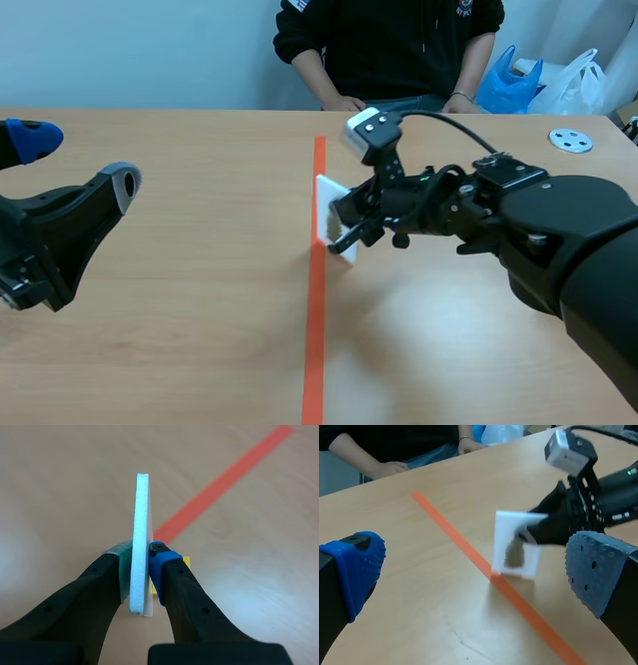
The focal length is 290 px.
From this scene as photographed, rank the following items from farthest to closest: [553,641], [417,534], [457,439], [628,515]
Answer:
[457,439] > [417,534] > [553,641] > [628,515]

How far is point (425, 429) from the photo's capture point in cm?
91.8

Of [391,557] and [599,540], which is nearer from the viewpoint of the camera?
[599,540]

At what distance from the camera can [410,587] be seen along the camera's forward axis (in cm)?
41.0

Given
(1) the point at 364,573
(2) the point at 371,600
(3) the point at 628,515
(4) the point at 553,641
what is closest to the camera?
(1) the point at 364,573

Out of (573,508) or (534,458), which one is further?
(534,458)

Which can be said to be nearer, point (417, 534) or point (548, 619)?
point (548, 619)

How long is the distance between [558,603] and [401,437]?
735 millimetres

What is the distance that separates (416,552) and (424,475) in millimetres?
250

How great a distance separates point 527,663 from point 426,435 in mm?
806

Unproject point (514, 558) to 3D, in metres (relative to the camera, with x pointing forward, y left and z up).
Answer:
(0.410, -0.049, -0.018)

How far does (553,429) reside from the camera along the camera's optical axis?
0.860 m

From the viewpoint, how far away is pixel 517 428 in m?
2.052

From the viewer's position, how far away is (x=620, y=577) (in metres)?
0.103

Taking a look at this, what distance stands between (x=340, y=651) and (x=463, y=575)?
0.192 m

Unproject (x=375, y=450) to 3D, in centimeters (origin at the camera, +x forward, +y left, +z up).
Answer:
(90.6, 33.7, 30.9)

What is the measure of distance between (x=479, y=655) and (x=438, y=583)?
0.119 meters

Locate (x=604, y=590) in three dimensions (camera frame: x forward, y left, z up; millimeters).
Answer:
(112, -46, -17)

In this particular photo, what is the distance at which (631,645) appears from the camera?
0.104 meters

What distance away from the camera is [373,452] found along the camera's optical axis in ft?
2.992

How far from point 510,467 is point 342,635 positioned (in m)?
0.511

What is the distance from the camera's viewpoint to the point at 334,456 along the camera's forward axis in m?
0.964

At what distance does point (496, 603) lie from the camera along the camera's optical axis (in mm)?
398
